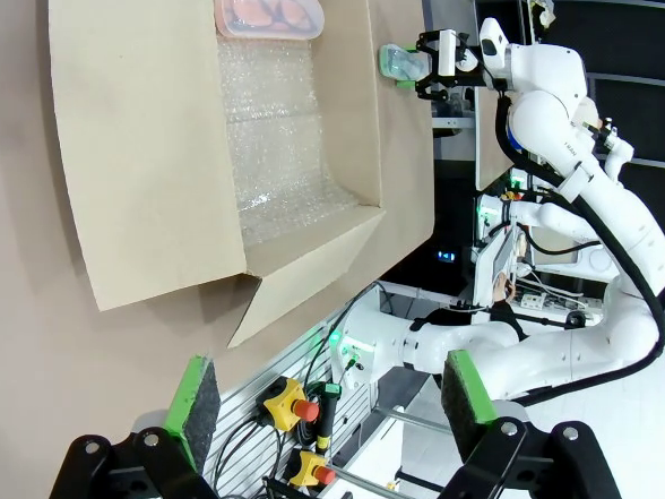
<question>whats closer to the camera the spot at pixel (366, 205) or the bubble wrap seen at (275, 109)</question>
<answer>bubble wrap seen at (275, 109)</answer>
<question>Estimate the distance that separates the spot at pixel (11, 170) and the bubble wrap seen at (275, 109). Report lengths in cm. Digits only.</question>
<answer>31</answer>
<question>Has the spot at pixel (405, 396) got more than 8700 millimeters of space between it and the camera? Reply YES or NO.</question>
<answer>NO</answer>
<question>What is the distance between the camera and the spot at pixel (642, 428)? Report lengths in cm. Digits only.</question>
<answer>271</answer>
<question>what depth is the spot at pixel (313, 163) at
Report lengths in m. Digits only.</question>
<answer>0.55</answer>
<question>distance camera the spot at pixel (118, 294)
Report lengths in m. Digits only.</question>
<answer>0.29</answer>
